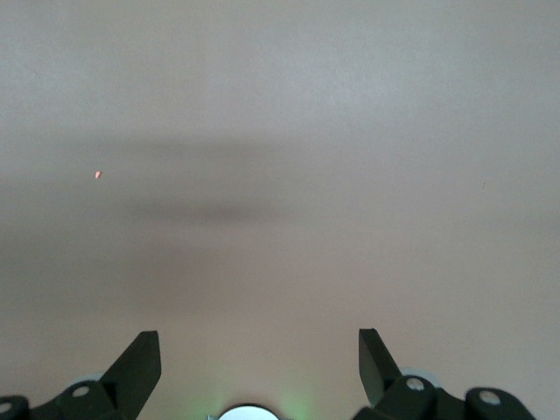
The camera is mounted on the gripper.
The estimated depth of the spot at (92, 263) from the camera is 63cm.
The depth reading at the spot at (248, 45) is 52cm.
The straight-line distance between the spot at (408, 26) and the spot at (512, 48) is 16cm.
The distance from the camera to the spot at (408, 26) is 50cm.
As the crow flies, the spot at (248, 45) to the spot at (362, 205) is 32cm.
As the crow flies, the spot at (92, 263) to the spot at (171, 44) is 41cm.
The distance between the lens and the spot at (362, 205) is 59cm.
